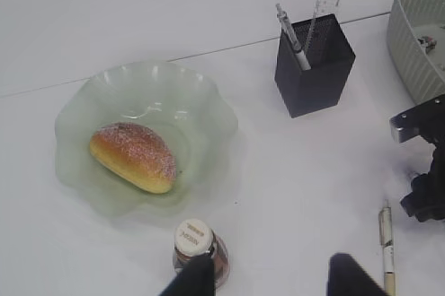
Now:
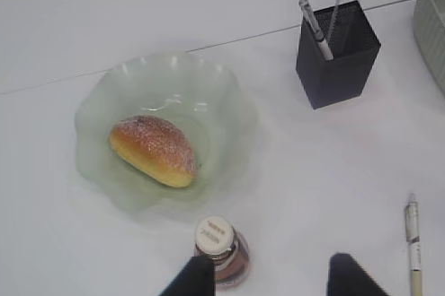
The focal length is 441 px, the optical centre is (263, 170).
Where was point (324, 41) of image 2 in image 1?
[302, 52]
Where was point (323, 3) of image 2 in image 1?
[301, 16]
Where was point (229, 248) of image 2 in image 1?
[208, 251]
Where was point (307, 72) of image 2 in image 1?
[286, 81]
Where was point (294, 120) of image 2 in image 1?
[273, 128]
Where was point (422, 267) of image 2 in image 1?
[395, 270]
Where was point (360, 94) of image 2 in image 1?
[336, 104]
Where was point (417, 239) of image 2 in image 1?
[391, 242]
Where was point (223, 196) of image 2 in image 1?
[203, 202]
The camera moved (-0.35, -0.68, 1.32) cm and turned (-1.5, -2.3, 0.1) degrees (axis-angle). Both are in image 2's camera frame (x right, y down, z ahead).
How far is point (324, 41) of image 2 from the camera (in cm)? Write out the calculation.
Match in image 1: (302, 52)
Lens distortion: small
Corrected for the turn = (302, 52) rotated by (1.5, 2.3, -0.1) degrees = (320, 39)
Parallax in x = 320 - 324 = -4 px, too small to triangulate
Depth ≈ 54.6 cm
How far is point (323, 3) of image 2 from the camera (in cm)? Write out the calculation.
Match in image 1: (301, 16)
Lens distortion: small
Corrected for the turn = (301, 16) rotated by (1.5, 2.3, -0.1) degrees = (319, 2)
Parallax in x = 319 - 323 = -4 px, too small to triangulate
Depth ≈ 67.5 cm
